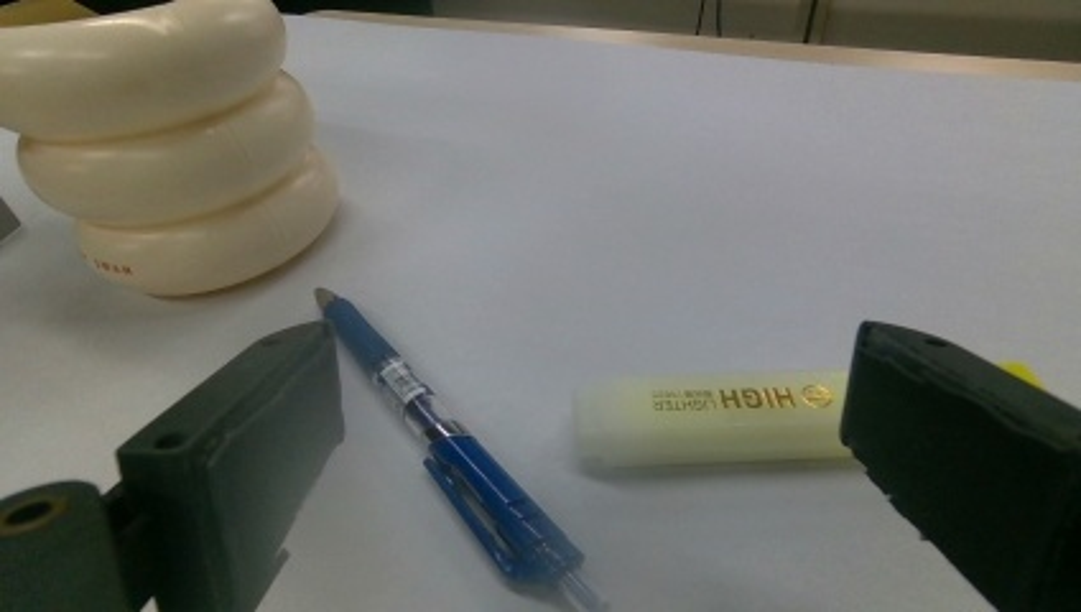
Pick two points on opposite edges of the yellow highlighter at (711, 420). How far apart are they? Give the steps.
Actual size ≈ 2.2 cm
Edge pixels: (709, 376), (713, 462)
Size in the image = √((713 - 709)² + (462 - 376)²) = 86 px
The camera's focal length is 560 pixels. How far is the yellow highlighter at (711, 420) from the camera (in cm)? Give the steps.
Distance = focal length · actual size / size in the image = 560 · 2.2 / 86 = 14.3 cm
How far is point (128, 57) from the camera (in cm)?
16.2
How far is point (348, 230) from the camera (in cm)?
24.5
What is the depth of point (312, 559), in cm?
13.4
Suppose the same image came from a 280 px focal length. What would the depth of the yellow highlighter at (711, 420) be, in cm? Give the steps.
Distance = focal length · actual size / size in the image = 280 · 2.2 / 86 = 7.2 cm
